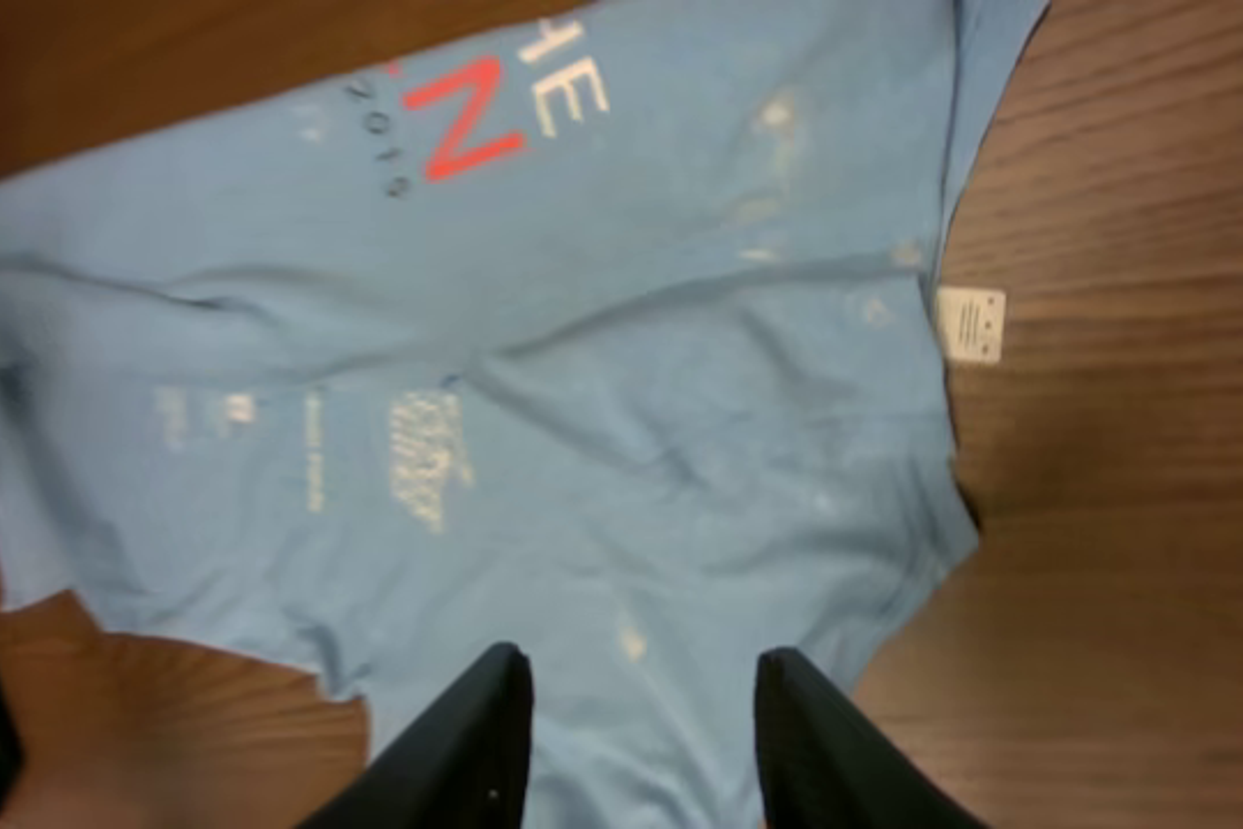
Query: I'm curious, is the white tag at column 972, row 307 wider than 4.1 cm? Write 1 for yes and 0 for no.
Result: 0
Query: quick one: does the white tag move right or left to get to the blue cloth at column 429, row 367?
Result: left
